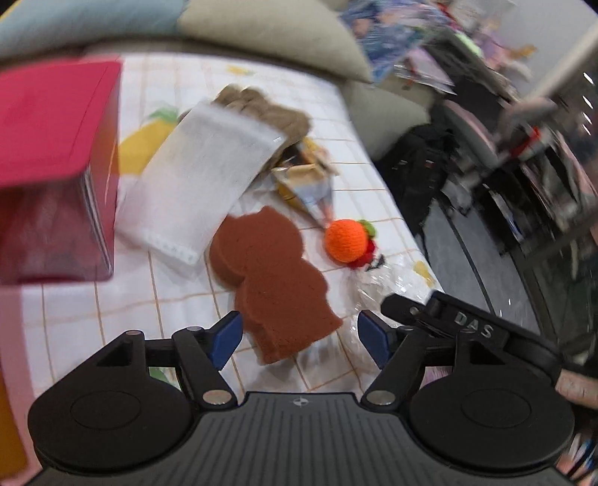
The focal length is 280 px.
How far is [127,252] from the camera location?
191 millimetres

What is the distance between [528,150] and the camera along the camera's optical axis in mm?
1021

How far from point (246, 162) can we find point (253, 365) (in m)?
0.163

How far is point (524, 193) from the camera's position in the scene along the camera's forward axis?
4.360 feet

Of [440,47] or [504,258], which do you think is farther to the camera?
[504,258]

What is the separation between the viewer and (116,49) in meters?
0.313

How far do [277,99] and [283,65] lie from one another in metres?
0.180

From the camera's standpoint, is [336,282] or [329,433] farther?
[336,282]

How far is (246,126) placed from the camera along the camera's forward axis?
0.230 metres

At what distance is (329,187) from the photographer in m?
0.285

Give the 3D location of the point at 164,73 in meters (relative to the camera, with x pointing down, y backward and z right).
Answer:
(-0.257, -0.310, -0.198)

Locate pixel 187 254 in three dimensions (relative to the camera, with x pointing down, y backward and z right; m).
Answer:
(0.002, -0.194, -0.083)

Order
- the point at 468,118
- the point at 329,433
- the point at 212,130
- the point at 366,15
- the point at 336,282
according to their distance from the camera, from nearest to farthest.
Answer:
the point at 329,433, the point at 212,130, the point at 336,282, the point at 366,15, the point at 468,118

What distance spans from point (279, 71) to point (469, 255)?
1.282 m

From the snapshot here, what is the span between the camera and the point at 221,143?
0.221 m

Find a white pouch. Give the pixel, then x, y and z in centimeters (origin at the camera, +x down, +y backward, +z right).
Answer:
(202, 180), at (-5.7, -20.9, -7.9)

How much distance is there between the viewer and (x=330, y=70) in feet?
1.742

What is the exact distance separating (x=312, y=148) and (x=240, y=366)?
22.1cm
